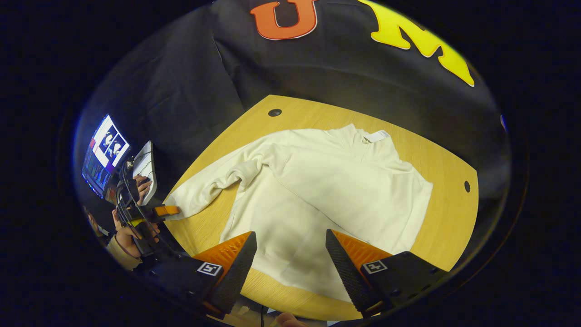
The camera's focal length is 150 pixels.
[INFO] distance the cream garment at <327, 190> to the surface at <305, 67>: 513 mm.
[INFO] depth reading for the cream garment at <327, 190>: 315 mm.
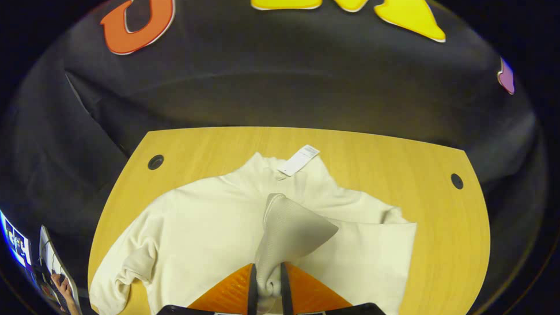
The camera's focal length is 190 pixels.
[INFO] distance the surface at <233, 197> to the cream garment at <199, 239>: 116 mm.
[INFO] depth reading for the cream garment at <199, 239>: 278 mm.
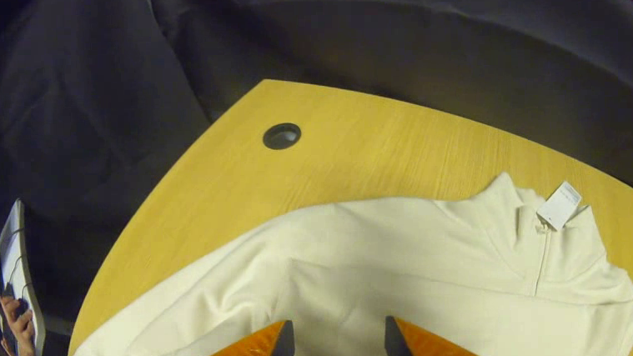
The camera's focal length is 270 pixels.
[INFO] distance the wooden table at <354, 145> to the surface at <276, 118>: 145 mm.
[INFO] depth reading for the cream garment at <404, 271>: 216 mm.
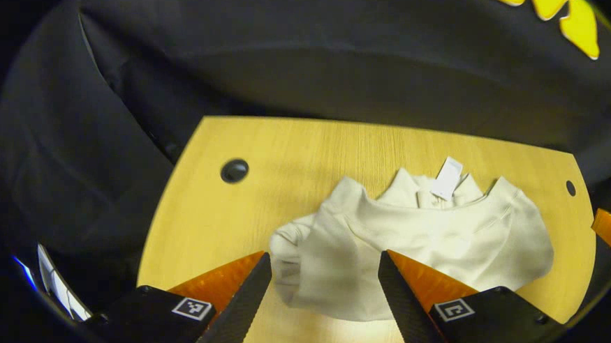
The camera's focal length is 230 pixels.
[INFO] distance the wooden table at <213, 226> to the garment at <416, 240>: 307 mm.
[INFO] depth reading for the wooden table at <213, 226>: 325 mm.
